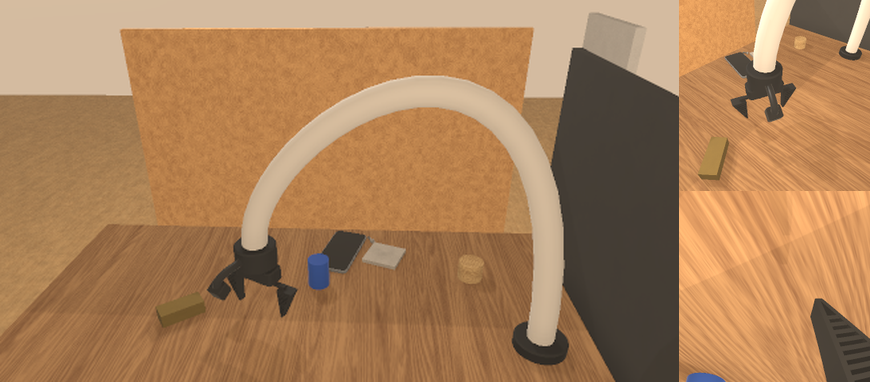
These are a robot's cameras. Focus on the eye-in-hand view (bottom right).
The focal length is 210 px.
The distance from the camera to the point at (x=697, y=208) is 0.097 metres.
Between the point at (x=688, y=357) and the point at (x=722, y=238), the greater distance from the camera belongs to the point at (x=688, y=357).
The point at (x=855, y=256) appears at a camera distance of 0.126 metres.
